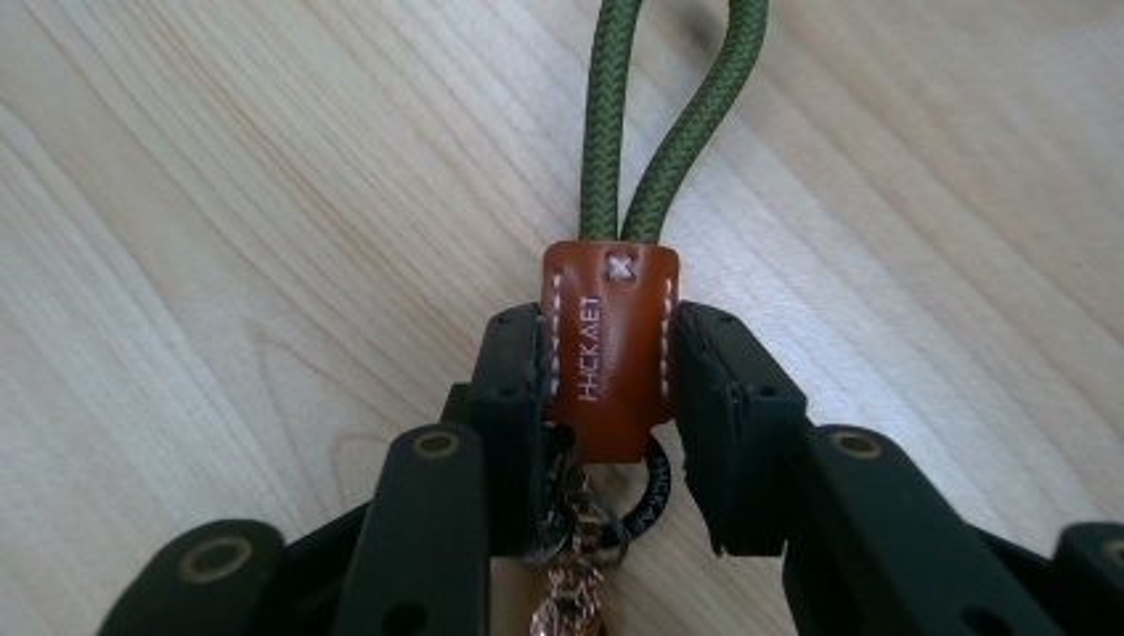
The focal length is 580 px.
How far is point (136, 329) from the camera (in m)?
0.128
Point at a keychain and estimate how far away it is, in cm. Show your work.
Pixel: (611, 271)
Endpoints: (541, 295), (674, 323)
Span in pixels = sqrt((674 - 541)^2 + (323 - 295)^2) = 136 px
True span: about 2.2 cm
Distance = focal length * true span / span in pixels = 580 * 2.2 / 136 = 9.4 cm
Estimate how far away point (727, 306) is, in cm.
12.2
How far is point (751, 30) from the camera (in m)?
0.093
